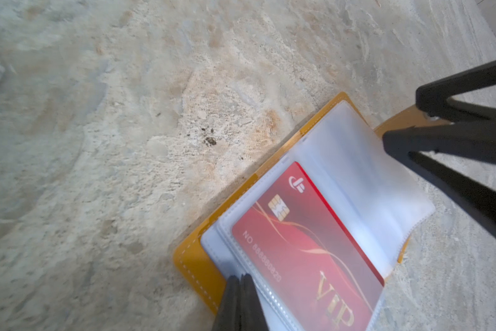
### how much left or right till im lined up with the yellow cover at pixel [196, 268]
Left 18 millimetres.

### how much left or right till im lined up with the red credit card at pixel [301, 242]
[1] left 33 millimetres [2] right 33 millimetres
2

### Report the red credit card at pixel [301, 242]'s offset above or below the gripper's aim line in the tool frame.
Up 5 millimetres.

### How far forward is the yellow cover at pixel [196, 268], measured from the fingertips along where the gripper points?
5 millimetres.

